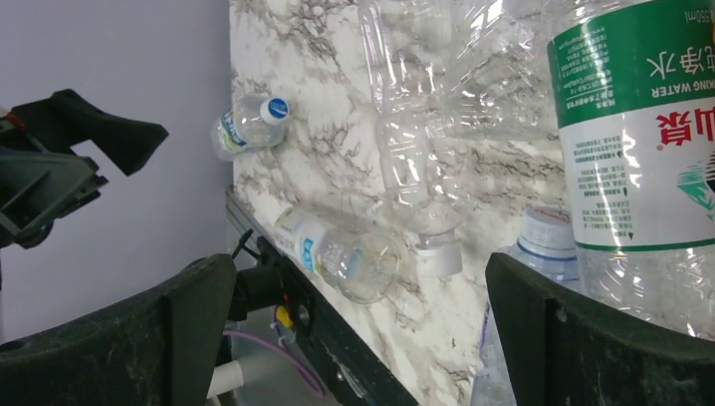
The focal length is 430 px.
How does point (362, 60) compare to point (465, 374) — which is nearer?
point (465, 374)

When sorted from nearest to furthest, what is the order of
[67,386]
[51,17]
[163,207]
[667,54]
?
[67,386] → [667,54] → [51,17] → [163,207]

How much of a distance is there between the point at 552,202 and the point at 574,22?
119 millimetres

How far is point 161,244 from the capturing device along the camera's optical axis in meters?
0.851

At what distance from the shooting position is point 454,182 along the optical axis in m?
0.328

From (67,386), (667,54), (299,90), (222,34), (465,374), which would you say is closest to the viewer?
(67,386)

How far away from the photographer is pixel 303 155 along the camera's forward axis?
0.551 m

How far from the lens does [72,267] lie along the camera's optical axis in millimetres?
780

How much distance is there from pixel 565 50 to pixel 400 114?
0.671 ft

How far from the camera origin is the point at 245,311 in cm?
60.6

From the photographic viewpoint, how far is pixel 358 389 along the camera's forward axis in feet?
1.666

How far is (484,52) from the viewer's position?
28.6 cm

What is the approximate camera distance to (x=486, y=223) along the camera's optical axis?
0.306 metres

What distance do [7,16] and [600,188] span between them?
0.772 metres

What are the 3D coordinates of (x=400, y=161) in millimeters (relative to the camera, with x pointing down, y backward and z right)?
(-37, -382, 39)

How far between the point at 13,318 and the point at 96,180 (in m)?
0.527

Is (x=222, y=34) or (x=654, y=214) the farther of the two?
(x=222, y=34)

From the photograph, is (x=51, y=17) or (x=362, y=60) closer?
(x=362, y=60)

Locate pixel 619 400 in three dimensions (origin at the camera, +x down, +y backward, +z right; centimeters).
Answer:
(3.3, -6.8, 4.3)

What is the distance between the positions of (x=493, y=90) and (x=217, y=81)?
62.5 cm

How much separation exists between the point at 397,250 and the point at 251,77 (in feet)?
1.354

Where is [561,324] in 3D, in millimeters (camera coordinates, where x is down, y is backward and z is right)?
(26, -91, 44)

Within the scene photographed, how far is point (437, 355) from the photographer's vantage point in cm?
37.4
